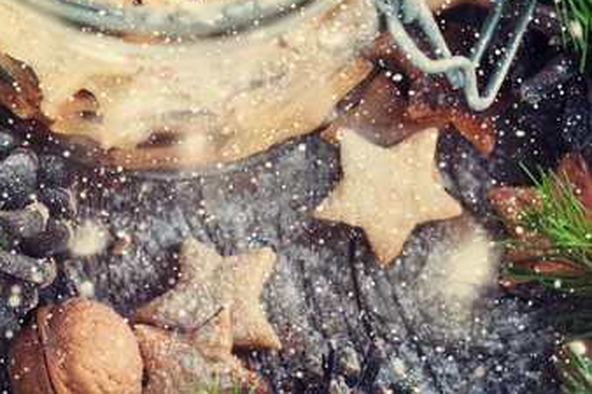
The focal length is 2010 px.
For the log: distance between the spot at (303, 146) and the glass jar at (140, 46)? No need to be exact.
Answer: roughly 0.10 m
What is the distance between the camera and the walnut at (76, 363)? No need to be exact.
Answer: roughly 0.49 m
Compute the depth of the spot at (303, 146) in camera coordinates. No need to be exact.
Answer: roughly 0.53 m
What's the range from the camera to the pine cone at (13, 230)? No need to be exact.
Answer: roughly 0.49 m
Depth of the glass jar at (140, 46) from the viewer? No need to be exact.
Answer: roughly 0.44 m
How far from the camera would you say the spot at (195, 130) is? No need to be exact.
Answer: roughly 0.49 m
